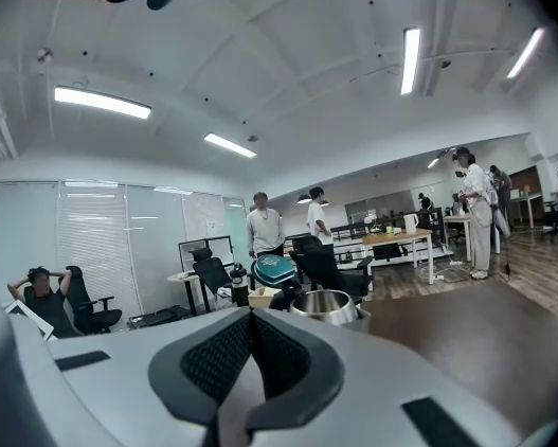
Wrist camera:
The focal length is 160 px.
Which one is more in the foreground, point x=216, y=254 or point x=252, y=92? point x=216, y=254
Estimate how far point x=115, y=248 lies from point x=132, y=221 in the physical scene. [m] 0.5
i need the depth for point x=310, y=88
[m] 2.7
